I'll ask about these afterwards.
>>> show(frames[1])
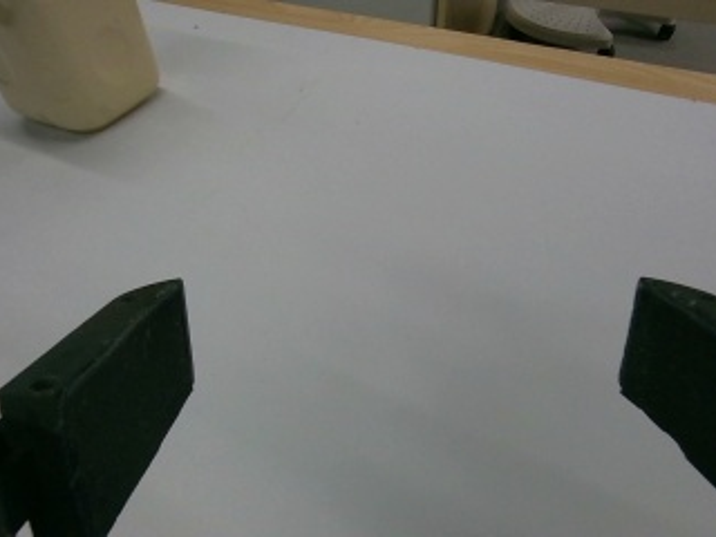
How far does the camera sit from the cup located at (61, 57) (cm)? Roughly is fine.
Roughly 28 cm from the viewpoint.
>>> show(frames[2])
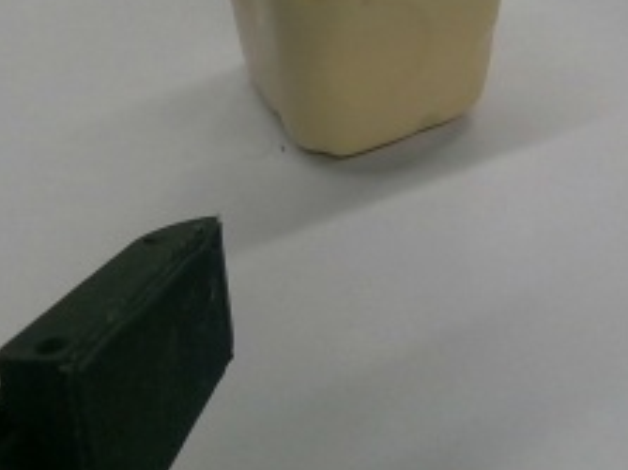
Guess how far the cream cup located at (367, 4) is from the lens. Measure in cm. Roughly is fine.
The depth is 18 cm.
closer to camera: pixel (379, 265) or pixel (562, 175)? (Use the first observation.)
Pixel (379, 265), it seems.
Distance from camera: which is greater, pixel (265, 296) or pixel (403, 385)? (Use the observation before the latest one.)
It's pixel (265, 296).
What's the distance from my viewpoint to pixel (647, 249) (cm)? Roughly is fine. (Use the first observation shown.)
It's about 23 cm away.
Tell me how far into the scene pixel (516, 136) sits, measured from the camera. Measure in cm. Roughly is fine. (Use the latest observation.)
Estimated at 23 cm.
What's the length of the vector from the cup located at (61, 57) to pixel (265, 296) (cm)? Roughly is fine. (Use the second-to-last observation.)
I'd say 19 cm.
